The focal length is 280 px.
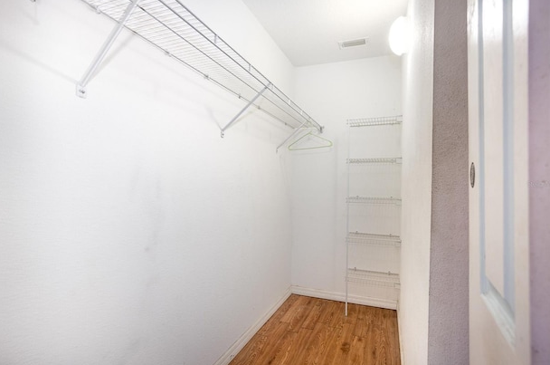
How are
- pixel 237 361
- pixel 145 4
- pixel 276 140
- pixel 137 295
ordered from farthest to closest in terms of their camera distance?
1. pixel 276 140
2. pixel 237 361
3. pixel 137 295
4. pixel 145 4

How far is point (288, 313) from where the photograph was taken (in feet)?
8.81

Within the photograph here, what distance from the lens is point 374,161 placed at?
284 cm

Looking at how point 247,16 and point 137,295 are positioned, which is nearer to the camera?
point 137,295

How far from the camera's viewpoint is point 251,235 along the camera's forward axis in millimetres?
2235

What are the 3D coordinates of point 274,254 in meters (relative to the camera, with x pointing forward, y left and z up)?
(2.70, 0.01, -0.70)

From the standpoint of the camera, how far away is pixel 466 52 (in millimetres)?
827

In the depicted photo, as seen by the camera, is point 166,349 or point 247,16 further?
point 247,16

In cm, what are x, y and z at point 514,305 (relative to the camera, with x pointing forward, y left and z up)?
(40, -34, -18)

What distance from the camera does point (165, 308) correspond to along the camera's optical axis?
1366 millimetres

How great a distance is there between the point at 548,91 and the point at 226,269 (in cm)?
183

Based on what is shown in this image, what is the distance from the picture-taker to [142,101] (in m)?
1.23

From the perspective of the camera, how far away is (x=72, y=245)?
3.15ft

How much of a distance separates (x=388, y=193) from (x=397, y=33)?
1.47m

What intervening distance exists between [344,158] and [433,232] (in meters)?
2.19

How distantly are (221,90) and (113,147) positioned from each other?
0.89m

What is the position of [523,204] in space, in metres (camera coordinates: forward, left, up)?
(0.36, -0.31, -0.03)

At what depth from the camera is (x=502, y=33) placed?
440mm

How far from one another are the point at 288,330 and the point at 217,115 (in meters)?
1.87

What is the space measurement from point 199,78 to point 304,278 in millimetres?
2423

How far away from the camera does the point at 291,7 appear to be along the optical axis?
2141 millimetres

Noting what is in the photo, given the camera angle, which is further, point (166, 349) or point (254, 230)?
point (254, 230)

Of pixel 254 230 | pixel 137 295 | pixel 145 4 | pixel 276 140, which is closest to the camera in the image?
pixel 145 4
